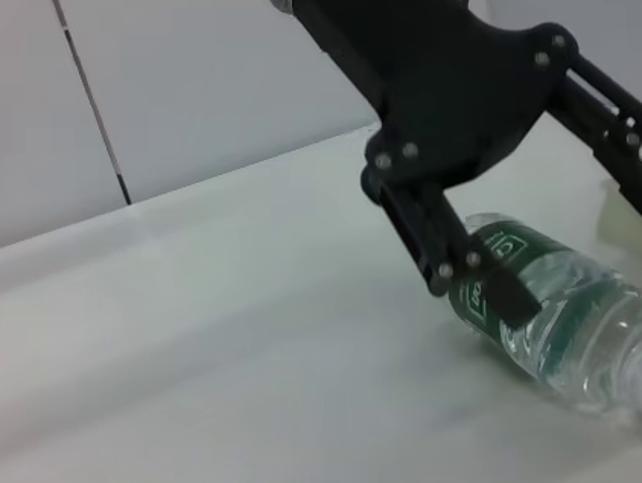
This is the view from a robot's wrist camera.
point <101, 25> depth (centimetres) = 80.7
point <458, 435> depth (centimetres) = 40.8
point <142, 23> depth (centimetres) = 81.8
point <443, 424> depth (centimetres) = 41.8
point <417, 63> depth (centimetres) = 31.6
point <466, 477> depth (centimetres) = 38.0
